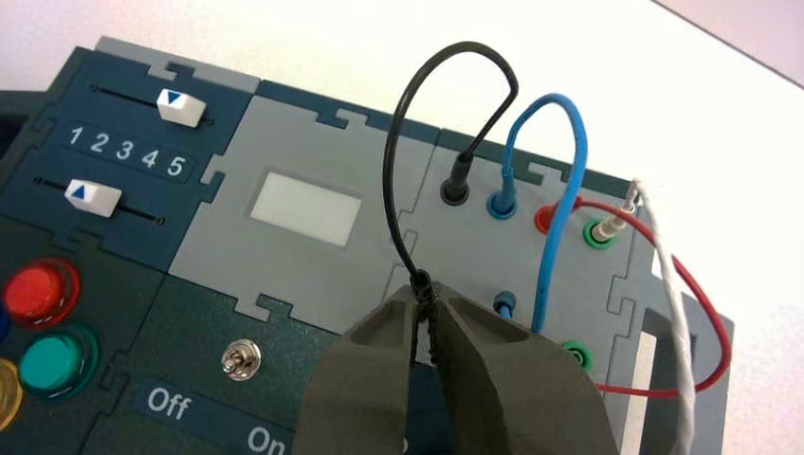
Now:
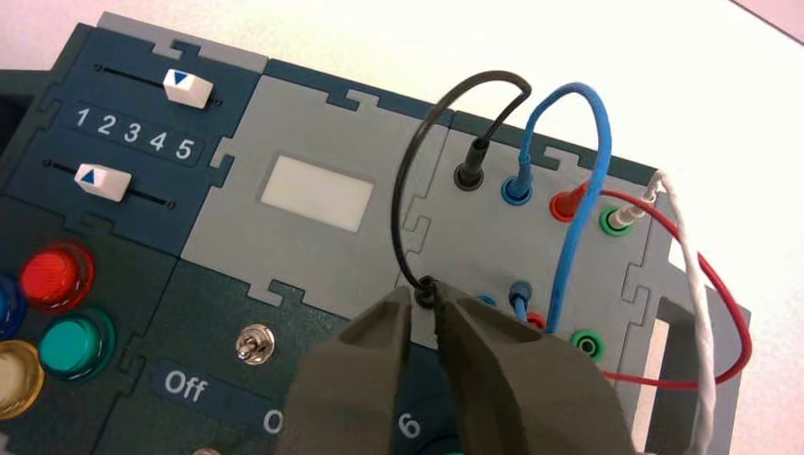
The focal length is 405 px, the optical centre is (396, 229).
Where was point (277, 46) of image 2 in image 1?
[272, 70]
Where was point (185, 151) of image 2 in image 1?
[176, 168]
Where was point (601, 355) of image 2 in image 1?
[589, 368]
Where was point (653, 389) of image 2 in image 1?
[642, 402]
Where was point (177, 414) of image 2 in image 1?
[159, 433]
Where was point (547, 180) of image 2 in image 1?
[532, 195]
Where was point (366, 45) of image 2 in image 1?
[357, 70]
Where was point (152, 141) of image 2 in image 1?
[144, 159]
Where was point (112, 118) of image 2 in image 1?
[105, 137]
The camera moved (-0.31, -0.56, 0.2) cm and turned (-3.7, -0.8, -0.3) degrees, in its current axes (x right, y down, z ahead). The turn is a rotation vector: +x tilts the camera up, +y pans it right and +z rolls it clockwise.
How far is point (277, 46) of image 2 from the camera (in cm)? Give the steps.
Same point in image 1: (272, 70)
Lens distortion: small
With the camera's turn undone = (272, 70) rotated by (3.7, 0.8, 0.3) degrees = (276, 39)
Disparity in y = 39 - 46 = -7 px, too small to triangulate
Depth by eye ≈ 30.5 cm
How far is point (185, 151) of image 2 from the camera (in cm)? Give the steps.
Same point in image 1: (176, 168)
Lens distortion: small
With the camera's turn undone = (176, 168) rotated by (3.7, 0.8, 0.3) degrees = (181, 140)
Disparity in y = 140 - 151 = -11 px
Pixels from centre = 140 - 229 = -89 px
Depth = (focal length * move down - pixels from centre * move ahead) / disparity = (405 * (-0.56) - (-89) * 0.2) / (-11) = (-226.8 - (-17.8)) / (-11) = -209 / (-11) = 19.0 cm
